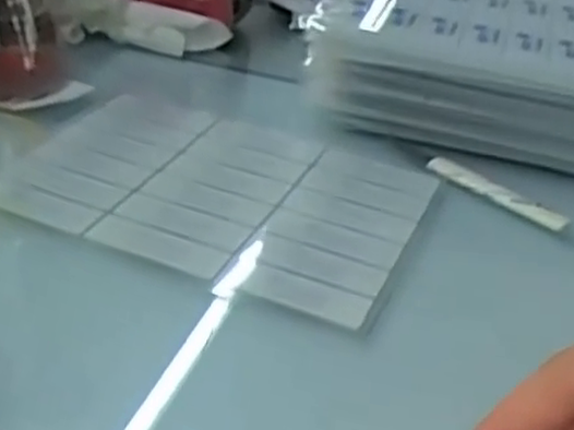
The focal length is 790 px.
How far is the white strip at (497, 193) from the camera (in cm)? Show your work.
Endpoints: (430, 160), (565, 227)
Physical size ≈ 7.3 cm
Apparent size = sqrt((565 - 430)^2 + (227 - 160)^2) = 151 px
Distance = focal length * physical size / apparent size = 790 * 7.3 / 151 = 38.2 cm
